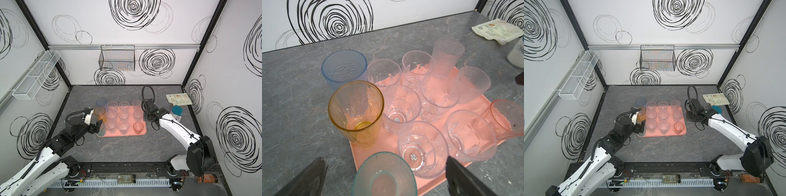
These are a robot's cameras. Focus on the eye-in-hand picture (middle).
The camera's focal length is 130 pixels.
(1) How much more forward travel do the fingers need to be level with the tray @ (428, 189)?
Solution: To be level with the tray @ (428, 189), the gripper must still advance 7.8 cm.
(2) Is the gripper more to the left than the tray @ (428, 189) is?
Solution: yes
